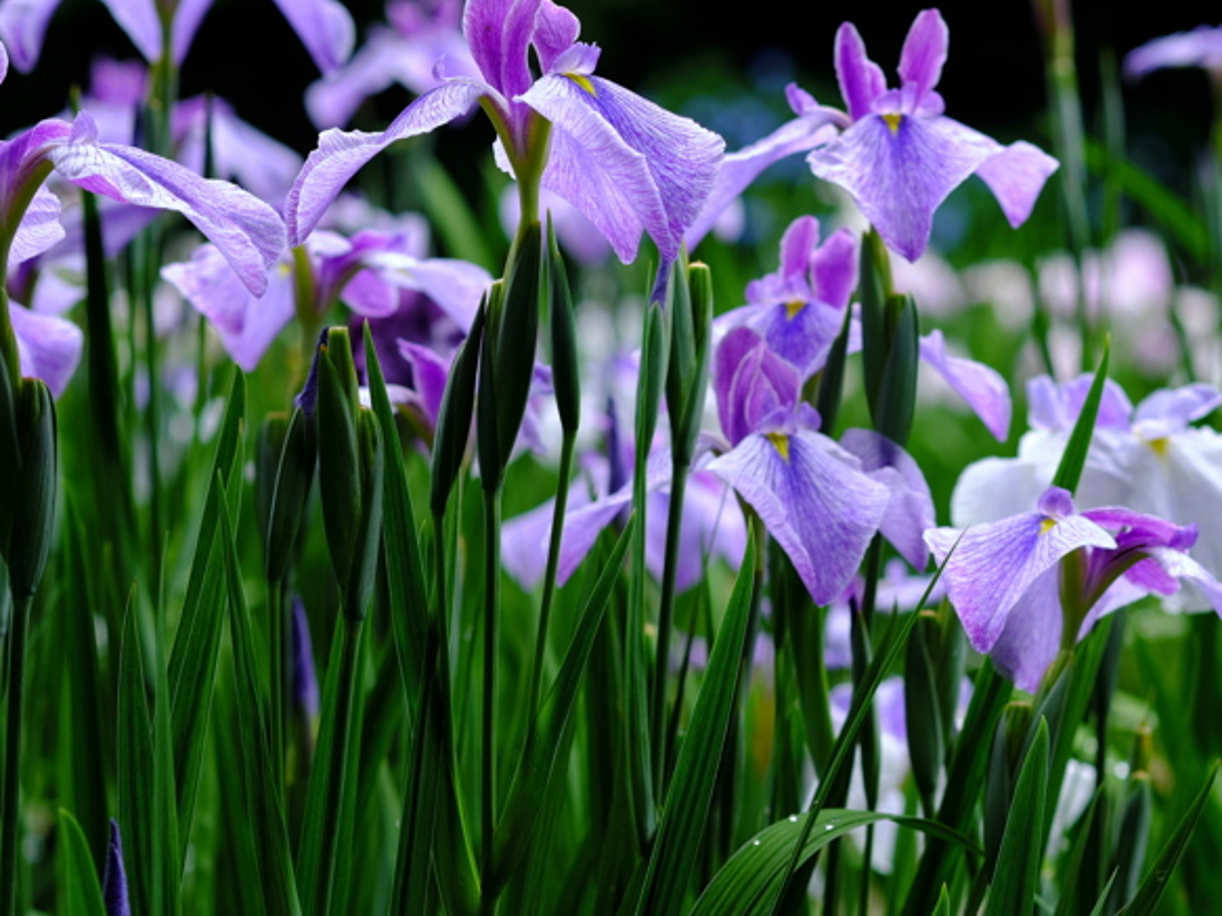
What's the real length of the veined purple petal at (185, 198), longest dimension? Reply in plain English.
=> Lengthwise, the veined purple petal at (185, 198) comes in at around 0.071m.
